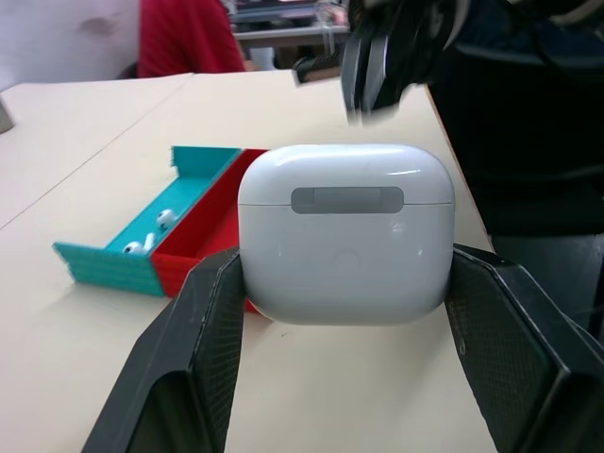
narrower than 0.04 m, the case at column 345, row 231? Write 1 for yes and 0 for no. 0
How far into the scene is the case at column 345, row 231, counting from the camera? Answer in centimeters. Looks like 8.6 cm.
